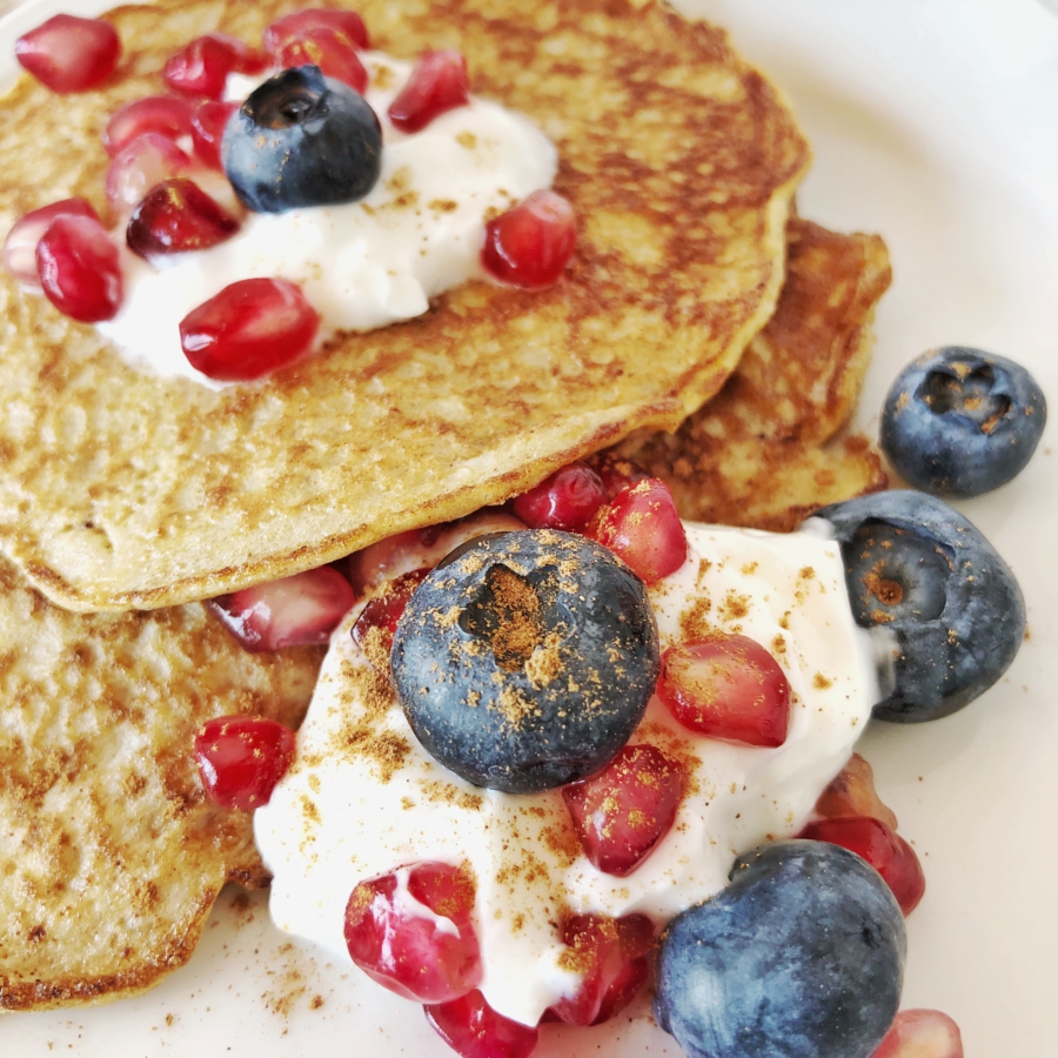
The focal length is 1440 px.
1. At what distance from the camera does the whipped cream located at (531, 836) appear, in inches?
3.5 inches.
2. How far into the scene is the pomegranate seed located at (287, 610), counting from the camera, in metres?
0.098 metres.
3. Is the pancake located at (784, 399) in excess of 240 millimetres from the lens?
No.
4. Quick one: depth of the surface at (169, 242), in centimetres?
10.1 centimetres.
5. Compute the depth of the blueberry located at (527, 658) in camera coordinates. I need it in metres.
0.084 metres.
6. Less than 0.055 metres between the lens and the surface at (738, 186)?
No.
